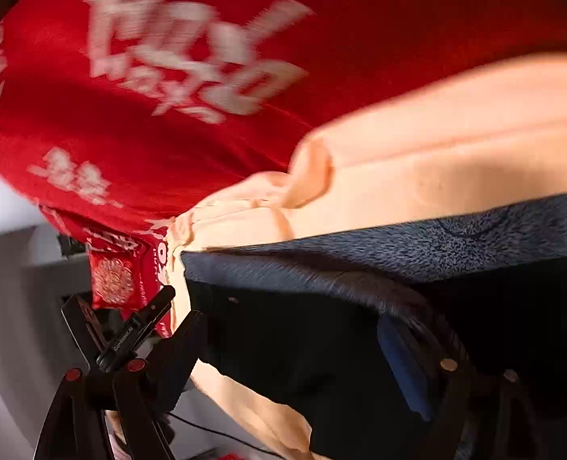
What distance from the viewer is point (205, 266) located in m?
0.33

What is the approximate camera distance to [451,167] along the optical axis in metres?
0.13

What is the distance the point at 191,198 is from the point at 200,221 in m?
0.06

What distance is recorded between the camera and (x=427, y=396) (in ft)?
0.19

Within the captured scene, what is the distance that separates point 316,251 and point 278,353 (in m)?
0.12

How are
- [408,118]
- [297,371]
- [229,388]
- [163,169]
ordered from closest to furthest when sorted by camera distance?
[408,118], [297,371], [163,169], [229,388]

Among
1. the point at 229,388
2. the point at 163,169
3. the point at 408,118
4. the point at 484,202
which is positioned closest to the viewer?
the point at 484,202

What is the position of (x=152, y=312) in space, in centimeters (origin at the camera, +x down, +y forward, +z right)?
(9.6, 25.4, -15.7)

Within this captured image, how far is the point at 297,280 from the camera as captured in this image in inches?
8.15

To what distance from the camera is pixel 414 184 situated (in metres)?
0.15

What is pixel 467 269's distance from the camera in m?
0.12

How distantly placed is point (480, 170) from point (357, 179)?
0.305 ft

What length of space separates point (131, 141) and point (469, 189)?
29.4cm

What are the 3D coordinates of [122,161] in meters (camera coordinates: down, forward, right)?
(-0.085, 0.242, -0.192)

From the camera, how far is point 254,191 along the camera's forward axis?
0.27 metres

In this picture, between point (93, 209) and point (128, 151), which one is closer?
point (128, 151)

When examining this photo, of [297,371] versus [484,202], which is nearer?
[484,202]

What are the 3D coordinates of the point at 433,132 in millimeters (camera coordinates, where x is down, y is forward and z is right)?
(-64, 127, 93)

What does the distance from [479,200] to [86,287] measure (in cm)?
310.9

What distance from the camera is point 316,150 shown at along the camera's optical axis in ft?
0.62

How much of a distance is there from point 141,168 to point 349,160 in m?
0.23

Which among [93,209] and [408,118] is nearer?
[408,118]

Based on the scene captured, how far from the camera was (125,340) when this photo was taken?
21.2cm
